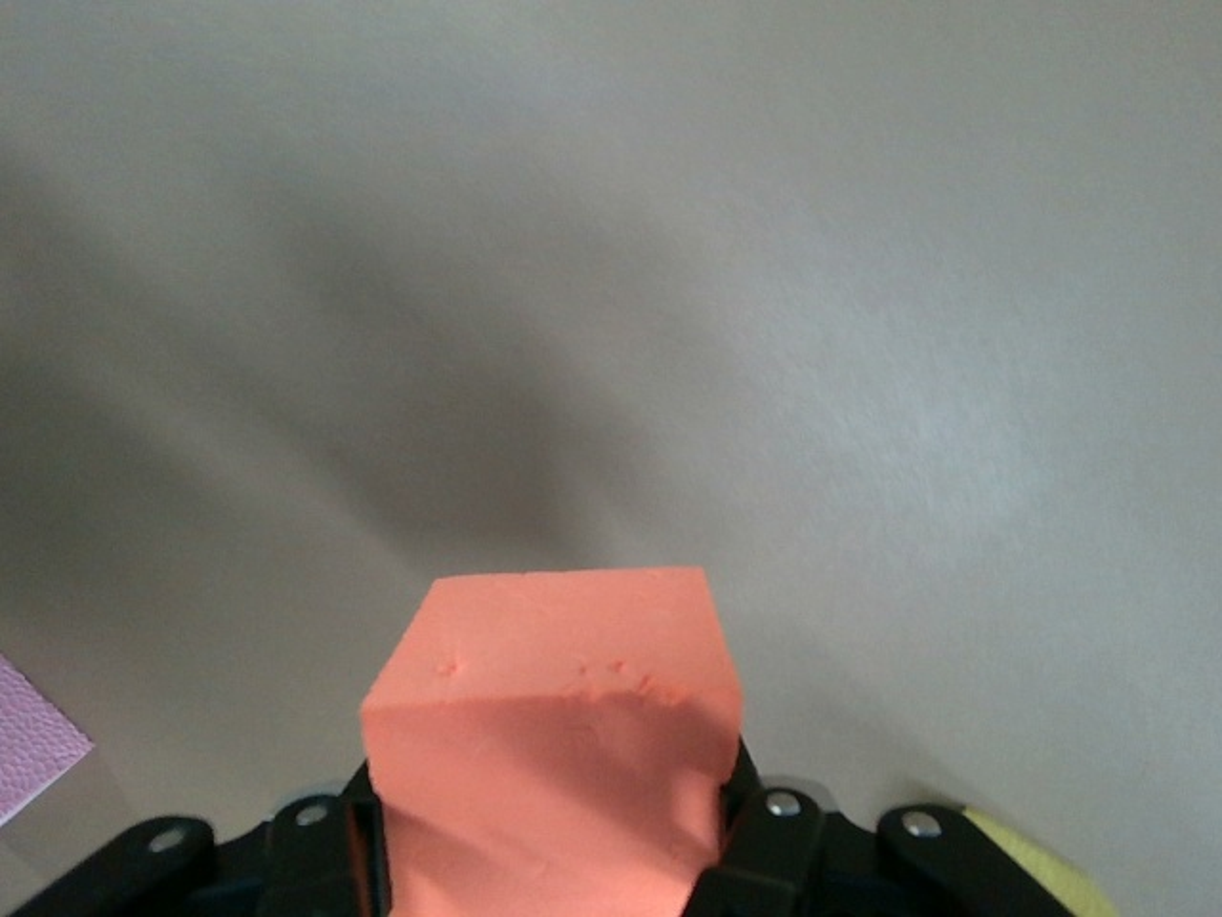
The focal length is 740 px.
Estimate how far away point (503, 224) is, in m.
0.256
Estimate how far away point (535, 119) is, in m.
0.248
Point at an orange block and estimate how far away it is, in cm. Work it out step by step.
Pixel: (554, 715)
Edges: (365, 742), (736, 742)
Span in pixels = 736 - 365 = 371 px
Real span ~ 6.0 cm
Distance from the camera = focal length * real span / span in pixels = 740 * 6.0 / 371 = 12.0 cm
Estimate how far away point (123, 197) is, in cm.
26.6
